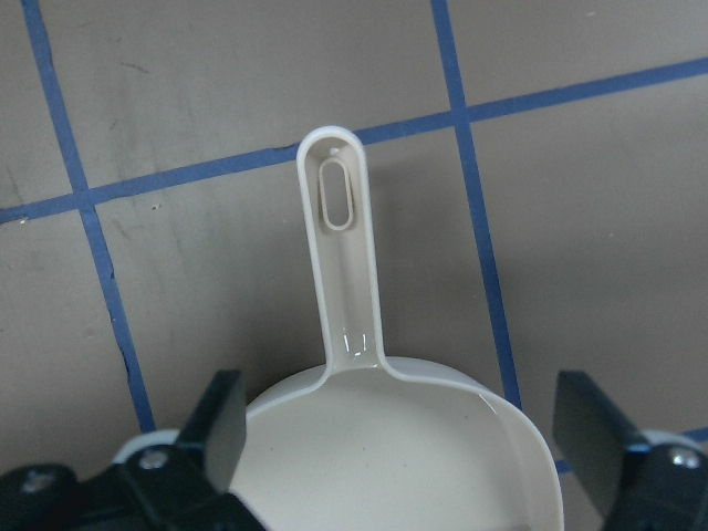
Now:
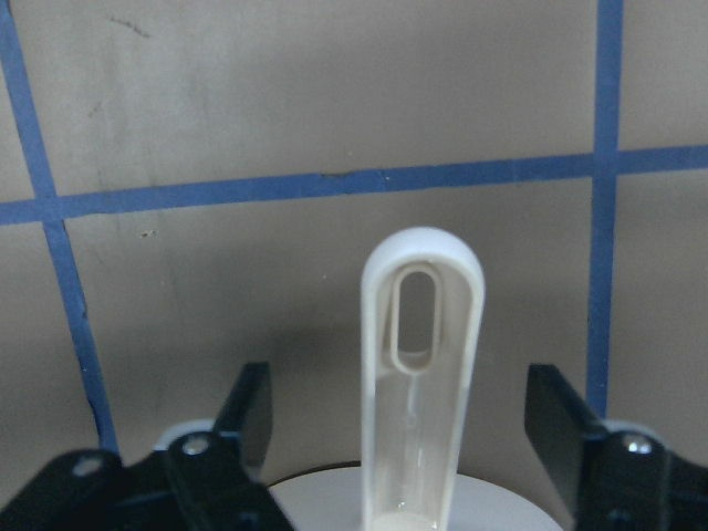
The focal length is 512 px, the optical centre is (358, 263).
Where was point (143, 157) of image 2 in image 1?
[149, 153]
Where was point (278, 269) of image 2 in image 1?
[251, 219]
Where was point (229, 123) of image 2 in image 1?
[207, 122]
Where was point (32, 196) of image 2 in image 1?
[71, 191]
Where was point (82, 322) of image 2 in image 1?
[111, 280]
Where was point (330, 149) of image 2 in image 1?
[277, 131]
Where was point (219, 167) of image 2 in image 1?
[203, 153]
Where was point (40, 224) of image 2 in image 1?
[77, 210]
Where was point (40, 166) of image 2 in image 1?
[76, 169]
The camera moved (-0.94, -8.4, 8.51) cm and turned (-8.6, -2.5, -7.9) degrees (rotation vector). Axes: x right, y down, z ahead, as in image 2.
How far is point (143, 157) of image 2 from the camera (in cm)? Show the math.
Same point in image 1: (149, 153)
Lens distortion: small
Corrected for the turn = (149, 153) rotated by (8.6, 2.5, 7.9) degrees = (188, 44)
Shift in y = 44 - 157 = -113 px
Pixels from centre = 44 - 263 = -219 px
Depth = (focal length · move down - pixels from centre · move ahead) / shift = (512 · (-8.4) - (-219) · 8.51) / (-113) = (-4300.8 - (-1863.69)) / (-113) = -2437.11 / (-113) = 21.6 cm
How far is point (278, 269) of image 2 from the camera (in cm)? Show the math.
Same point in image 1: (251, 219)
Lens distortion: small
Corrected for the turn = (251, 219) rotated by (8.6, 2.5, 7.9) degrees = (284, 128)
Shift in y = 128 - 269 = -141 px
Pixels from centre = 128 - 263 = -135 px
Depth = (focal length · move down - pixels from centre · move ahead) / shift = (512 · (-8.4) - (-135) · 8.51) / (-141) = (-4300.8 - (-1148.85)) / (-141) = -3151.95 / (-141) = 22.4 cm
